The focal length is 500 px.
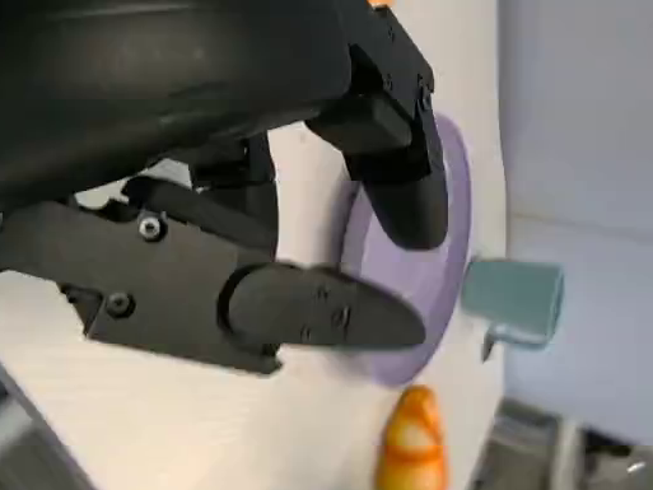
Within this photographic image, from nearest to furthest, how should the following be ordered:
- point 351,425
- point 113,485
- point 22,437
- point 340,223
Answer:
point 113,485, point 340,223, point 351,425, point 22,437

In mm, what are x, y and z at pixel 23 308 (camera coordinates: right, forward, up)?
(-93, 160, -20)

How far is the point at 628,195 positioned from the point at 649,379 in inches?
11.08

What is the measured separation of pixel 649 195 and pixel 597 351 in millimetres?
260

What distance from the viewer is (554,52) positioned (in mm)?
515

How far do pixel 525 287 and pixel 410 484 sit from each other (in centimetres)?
23.0

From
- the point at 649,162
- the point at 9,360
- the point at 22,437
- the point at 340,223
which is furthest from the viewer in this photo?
the point at 22,437

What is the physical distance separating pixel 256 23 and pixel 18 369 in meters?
0.147

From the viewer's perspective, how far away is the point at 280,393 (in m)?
0.289

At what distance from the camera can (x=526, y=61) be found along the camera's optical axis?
538mm

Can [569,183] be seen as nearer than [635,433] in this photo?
Yes

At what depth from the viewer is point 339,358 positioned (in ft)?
1.118

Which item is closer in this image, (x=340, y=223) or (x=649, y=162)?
(x=340, y=223)

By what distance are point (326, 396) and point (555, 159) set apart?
421mm

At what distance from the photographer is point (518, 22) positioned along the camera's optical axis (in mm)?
521

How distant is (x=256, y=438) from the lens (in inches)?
10.90

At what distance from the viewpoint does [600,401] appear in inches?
28.76

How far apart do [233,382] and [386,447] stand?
22.3 cm

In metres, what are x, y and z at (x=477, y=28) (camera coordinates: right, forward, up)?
(0.143, 0.455, 0.205)

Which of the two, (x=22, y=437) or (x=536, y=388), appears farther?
(x=22, y=437)

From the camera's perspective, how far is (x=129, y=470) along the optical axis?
8.18 inches

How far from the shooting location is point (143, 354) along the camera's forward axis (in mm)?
203

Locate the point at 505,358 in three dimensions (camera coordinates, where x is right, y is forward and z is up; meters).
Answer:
(0.294, 0.813, -0.186)
